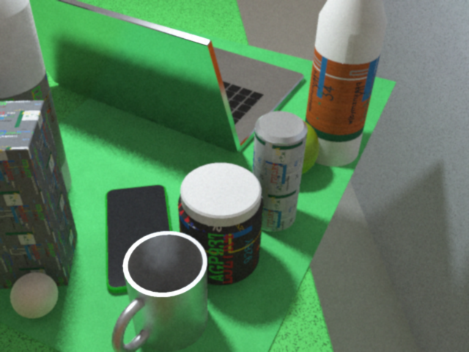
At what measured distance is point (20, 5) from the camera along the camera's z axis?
50.2 centimetres

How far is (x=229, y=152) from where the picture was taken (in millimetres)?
720

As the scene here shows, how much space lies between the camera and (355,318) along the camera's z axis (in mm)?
1236

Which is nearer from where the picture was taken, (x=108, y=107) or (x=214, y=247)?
(x=214, y=247)

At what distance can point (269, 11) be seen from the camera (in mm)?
2431

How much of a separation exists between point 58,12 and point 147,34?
13.3cm

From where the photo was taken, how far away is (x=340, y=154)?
69.1cm

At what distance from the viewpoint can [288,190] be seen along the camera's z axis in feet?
1.875

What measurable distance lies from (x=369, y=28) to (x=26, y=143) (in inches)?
14.50

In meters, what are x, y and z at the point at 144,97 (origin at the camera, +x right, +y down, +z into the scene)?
(-0.119, -0.103, 0.716)

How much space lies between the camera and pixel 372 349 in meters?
1.178

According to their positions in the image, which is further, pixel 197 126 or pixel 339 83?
pixel 197 126

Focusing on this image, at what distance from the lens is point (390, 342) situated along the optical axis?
3.907 ft

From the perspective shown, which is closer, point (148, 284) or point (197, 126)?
point (148, 284)

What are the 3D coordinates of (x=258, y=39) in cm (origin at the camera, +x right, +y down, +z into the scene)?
(9.8, -55.8, 222.7)

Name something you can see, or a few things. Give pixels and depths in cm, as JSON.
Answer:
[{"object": "ball", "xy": [34, 295], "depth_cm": 49.9}, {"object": "jar", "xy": [223, 219], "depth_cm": 49.2}]

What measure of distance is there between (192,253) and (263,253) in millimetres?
115

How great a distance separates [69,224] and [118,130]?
21.5cm
